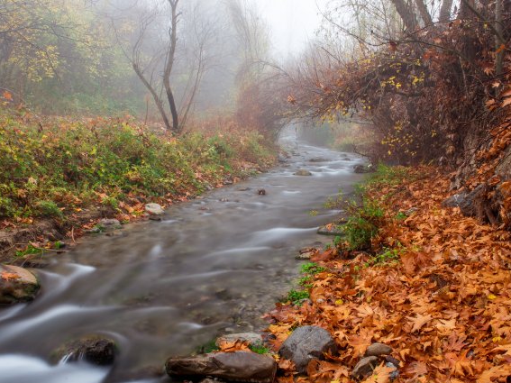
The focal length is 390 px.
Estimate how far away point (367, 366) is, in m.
3.689
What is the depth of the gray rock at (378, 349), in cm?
387.1
